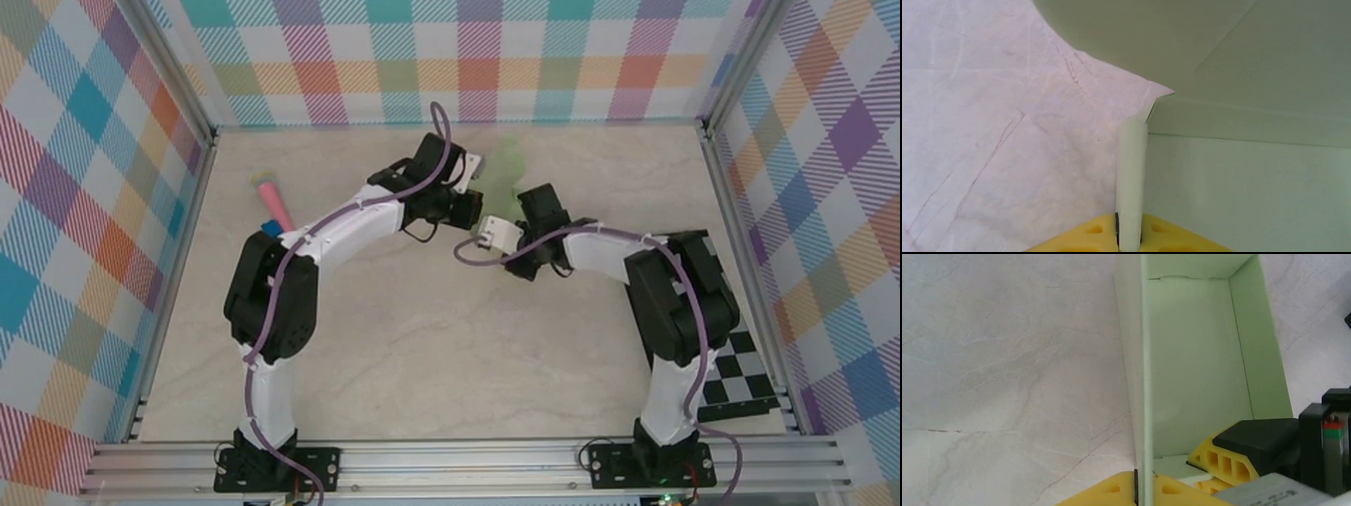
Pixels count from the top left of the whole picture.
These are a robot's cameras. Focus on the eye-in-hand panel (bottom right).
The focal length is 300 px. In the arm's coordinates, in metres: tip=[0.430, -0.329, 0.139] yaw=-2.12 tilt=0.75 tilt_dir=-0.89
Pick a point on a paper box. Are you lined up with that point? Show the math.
Paper box: pixel (1200, 359)
Where the gripper would land if lowered vertically: (1091, 472)
Offset right in the image: about 0.080 m
Offset up in the image: about 0.083 m
Image right, in the arm's axes = (cos(yaw), sin(yaw)) = (cos(-2.12), sin(-2.12)) = (-0.522, -0.853)
Image up, in the arm's axes = (-sin(yaw), cos(yaw)) = (0.853, -0.522)
Move = offset right * image right + offset up * image up = 0.080 * (-0.522, -0.853) + 0.083 * (0.853, -0.522) = (0.029, -0.112) m
Goal = tip + move = (0.430, -0.329) + (0.029, -0.112) = (0.459, -0.441) m
Distance to move = sqrt(0.029^2 + (-0.112)^2) = 0.116 m
Lined up (within 0.02 m)? 0.116 >= 0.02, so no
